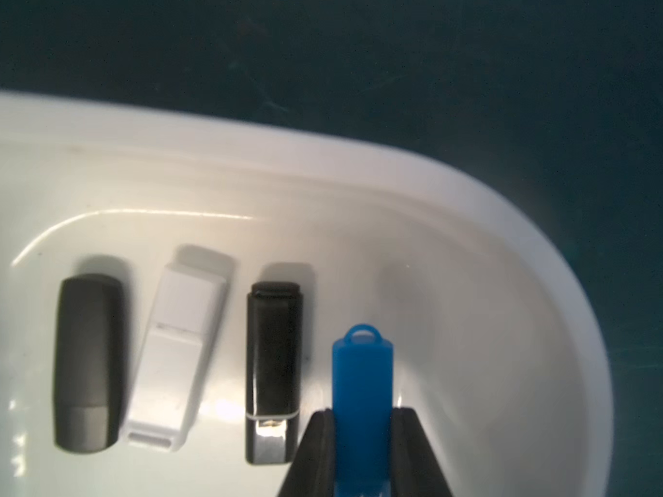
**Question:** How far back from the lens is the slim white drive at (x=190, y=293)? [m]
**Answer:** 0.103m.

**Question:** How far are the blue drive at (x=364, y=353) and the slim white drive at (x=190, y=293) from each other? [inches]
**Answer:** 2.3in.

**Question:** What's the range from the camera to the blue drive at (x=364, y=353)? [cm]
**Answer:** 8.6cm.

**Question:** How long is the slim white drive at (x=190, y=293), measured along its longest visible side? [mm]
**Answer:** 57mm.

